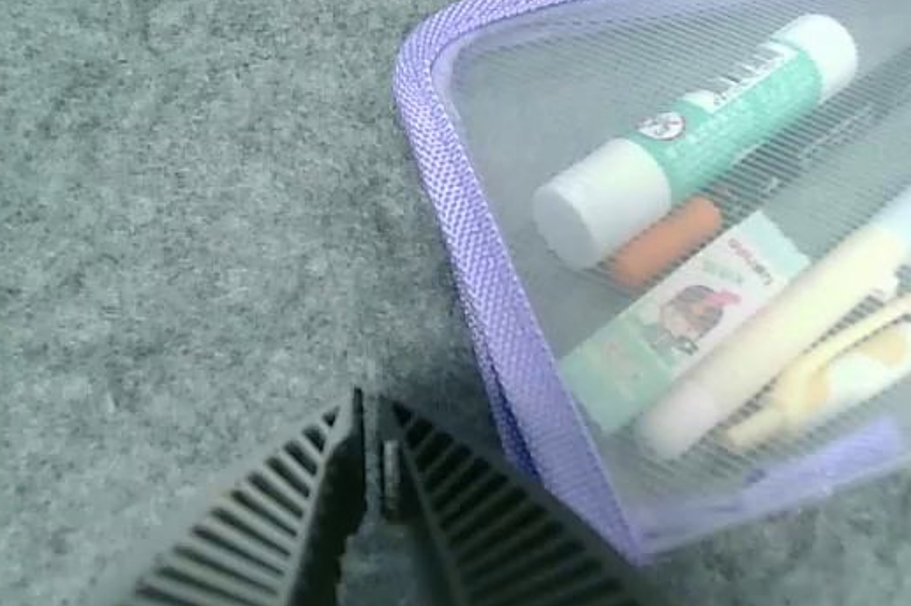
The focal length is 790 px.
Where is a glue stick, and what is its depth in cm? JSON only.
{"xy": [695, 134], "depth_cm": 18.3}
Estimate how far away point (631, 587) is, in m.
0.09
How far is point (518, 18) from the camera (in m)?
0.19
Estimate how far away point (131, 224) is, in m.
0.17
